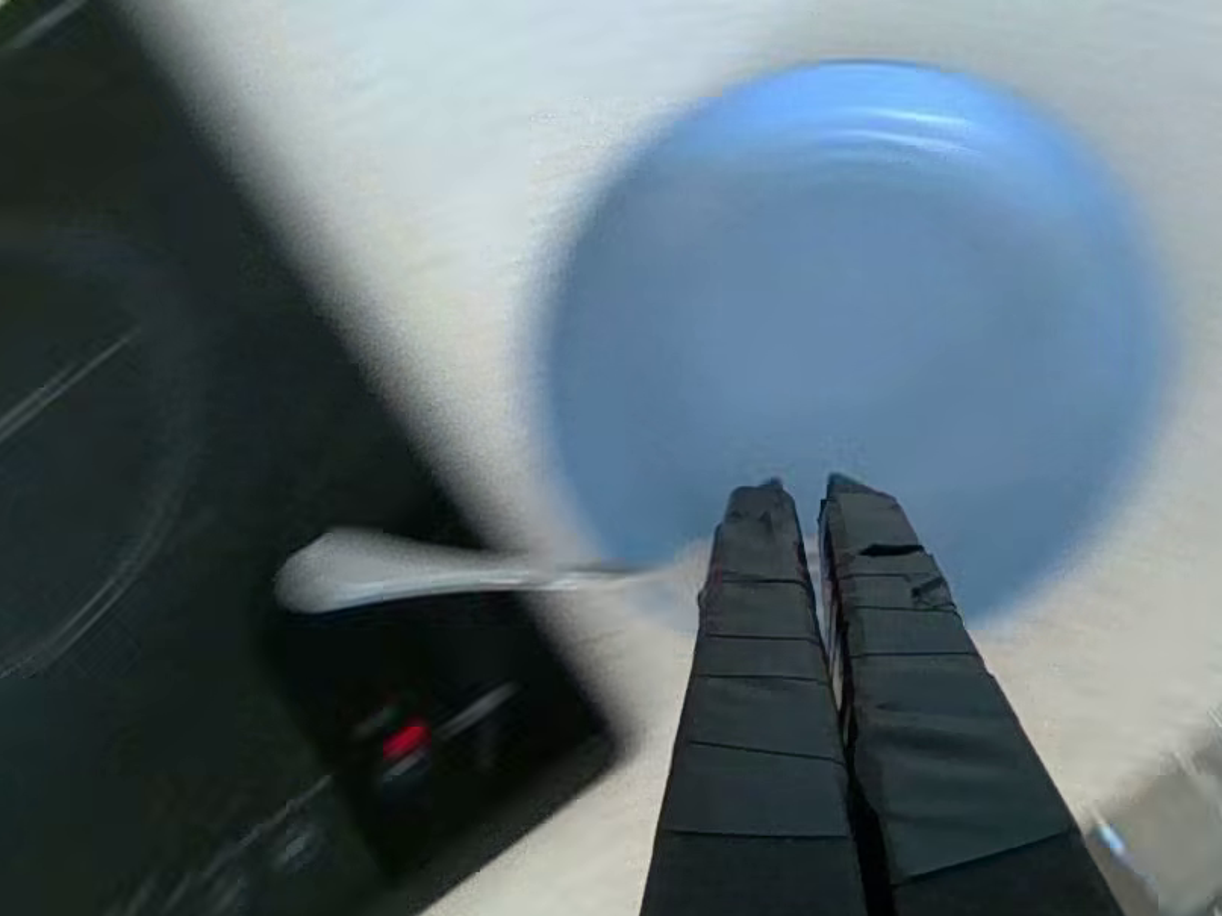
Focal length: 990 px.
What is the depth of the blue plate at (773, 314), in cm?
32.9
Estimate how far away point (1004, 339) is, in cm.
32.8
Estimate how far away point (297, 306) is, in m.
0.39
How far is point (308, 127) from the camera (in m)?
0.41
